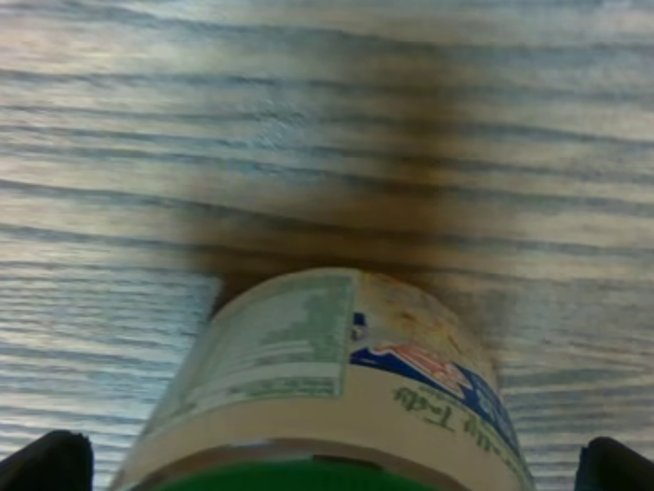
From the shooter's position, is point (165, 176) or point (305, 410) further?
point (165, 176)

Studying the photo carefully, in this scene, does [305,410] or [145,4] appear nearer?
[305,410]

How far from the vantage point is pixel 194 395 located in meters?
0.082

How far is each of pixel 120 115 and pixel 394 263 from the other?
62 mm

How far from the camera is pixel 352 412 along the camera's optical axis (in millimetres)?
72

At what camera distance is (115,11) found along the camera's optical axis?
10.9 centimetres

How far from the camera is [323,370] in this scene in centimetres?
8.0

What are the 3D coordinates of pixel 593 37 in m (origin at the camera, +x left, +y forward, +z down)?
(-0.048, 0.104, -0.037)

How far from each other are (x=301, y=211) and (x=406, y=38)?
3.8 cm

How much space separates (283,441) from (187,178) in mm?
67

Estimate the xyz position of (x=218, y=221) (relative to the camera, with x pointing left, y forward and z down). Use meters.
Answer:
(0.022, 0.121, -0.005)

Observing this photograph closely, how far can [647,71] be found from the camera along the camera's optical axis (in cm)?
10.5

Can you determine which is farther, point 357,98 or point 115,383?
point 115,383

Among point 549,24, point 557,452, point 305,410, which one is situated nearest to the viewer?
point 305,410

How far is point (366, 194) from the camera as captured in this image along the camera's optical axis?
4.59 inches

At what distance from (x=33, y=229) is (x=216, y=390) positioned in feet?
0.224

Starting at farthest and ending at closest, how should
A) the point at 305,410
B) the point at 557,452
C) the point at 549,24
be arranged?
the point at 557,452 → the point at 549,24 → the point at 305,410

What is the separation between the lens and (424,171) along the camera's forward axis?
114mm

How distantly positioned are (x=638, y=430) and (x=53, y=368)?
0.133 m

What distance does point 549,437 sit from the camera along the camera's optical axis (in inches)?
5.17

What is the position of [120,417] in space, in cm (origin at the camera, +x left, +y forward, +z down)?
(4.8, 13.9, 4.1)

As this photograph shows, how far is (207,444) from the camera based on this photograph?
6.9cm

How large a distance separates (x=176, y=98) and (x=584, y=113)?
7.7cm
